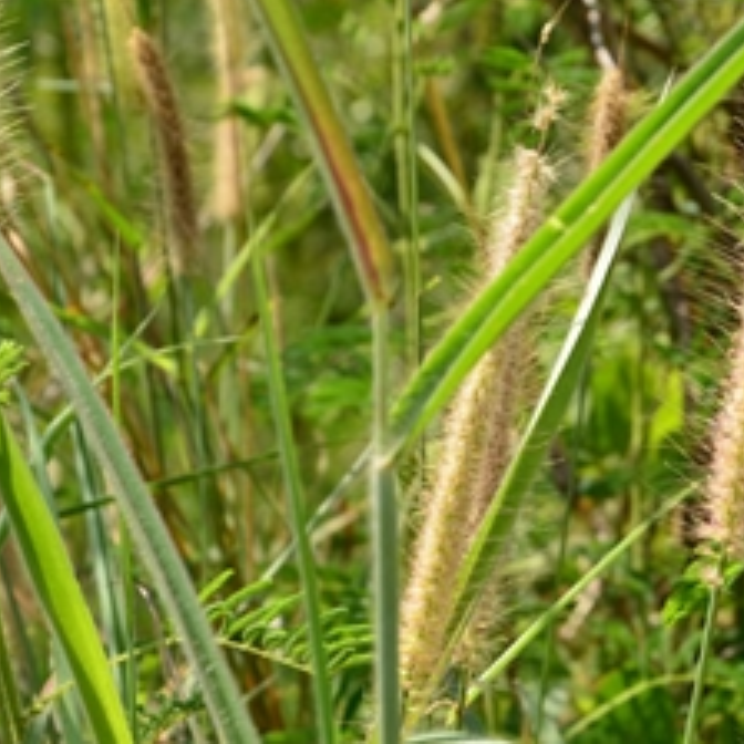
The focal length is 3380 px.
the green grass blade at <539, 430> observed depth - 67.4 centimeters
